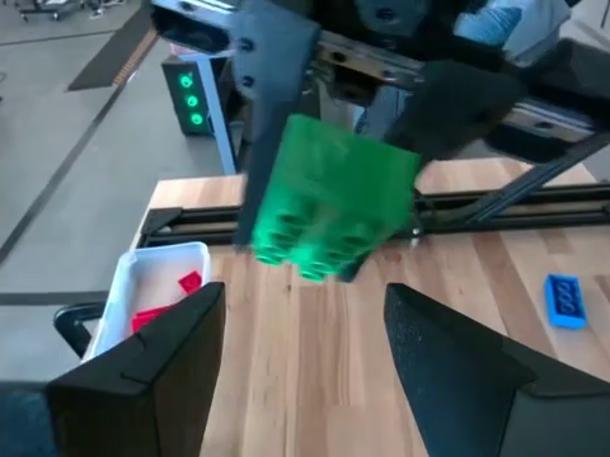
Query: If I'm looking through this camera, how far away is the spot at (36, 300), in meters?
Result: About 1.74 meters
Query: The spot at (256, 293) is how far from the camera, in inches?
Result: About 23 inches
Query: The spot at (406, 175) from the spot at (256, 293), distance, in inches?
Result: About 20 inches
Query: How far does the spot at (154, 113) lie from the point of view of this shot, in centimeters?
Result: About 297 centimeters
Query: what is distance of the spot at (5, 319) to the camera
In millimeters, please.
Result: About 1674 millimeters
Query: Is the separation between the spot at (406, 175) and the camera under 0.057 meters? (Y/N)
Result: N
